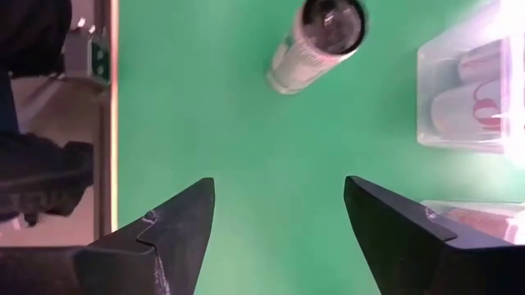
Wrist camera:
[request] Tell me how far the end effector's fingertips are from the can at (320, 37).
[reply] 15.2 cm
